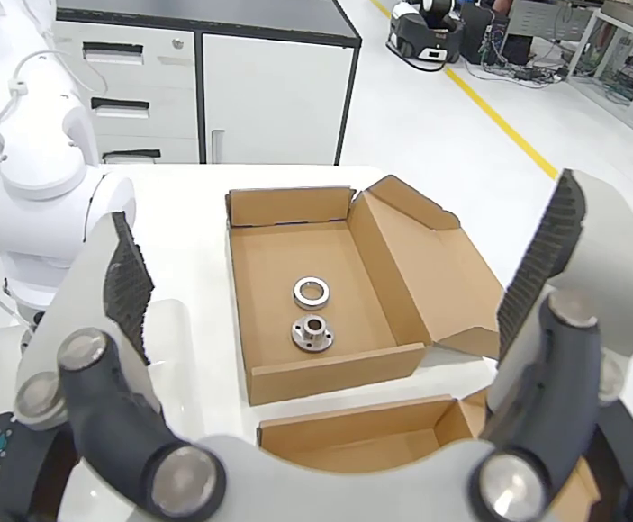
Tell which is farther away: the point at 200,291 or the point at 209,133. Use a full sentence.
Of the point at 200,291 and the point at 209,133, the more remote from the camera is the point at 209,133.
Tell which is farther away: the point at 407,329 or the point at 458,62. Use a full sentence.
Of the point at 407,329 and the point at 458,62, the more remote from the camera is the point at 458,62.
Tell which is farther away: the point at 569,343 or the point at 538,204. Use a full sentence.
Of the point at 569,343 and the point at 538,204, the more remote from the camera is the point at 538,204.
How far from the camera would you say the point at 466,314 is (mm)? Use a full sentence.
From where the picture was taken, the point at 466,314 is about 659mm away.
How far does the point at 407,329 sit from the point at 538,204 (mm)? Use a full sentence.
The point at 538,204 and the point at 407,329 are 1873mm apart.
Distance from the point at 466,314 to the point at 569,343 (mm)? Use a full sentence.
The vector from the point at 569,343 to the point at 466,314 has a length of 618mm.
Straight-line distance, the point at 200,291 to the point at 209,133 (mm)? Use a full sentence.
The straight-line distance between the point at 200,291 and the point at 209,133 is 588mm.
